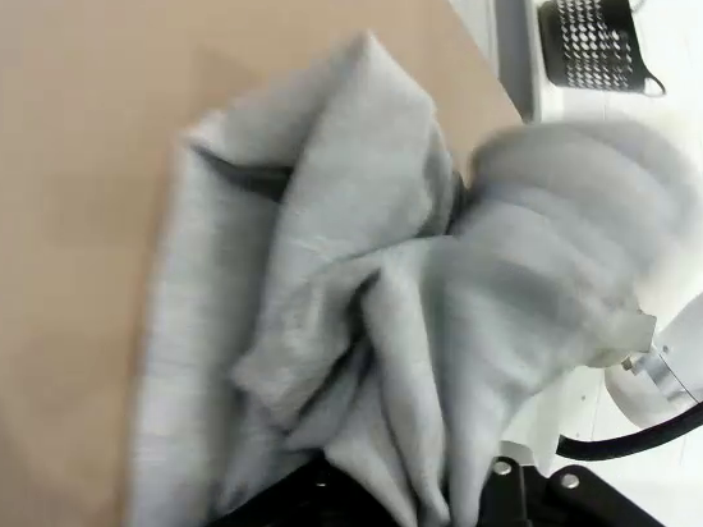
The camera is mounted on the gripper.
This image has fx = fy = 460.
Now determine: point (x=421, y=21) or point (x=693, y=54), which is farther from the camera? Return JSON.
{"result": "point (x=693, y=54)"}

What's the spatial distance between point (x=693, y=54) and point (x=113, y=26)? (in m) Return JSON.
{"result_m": 1.993}

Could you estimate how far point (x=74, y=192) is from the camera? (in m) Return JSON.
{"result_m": 0.075}

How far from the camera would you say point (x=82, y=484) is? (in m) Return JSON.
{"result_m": 0.072}

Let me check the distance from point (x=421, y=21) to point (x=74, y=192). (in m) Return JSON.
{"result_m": 0.198}

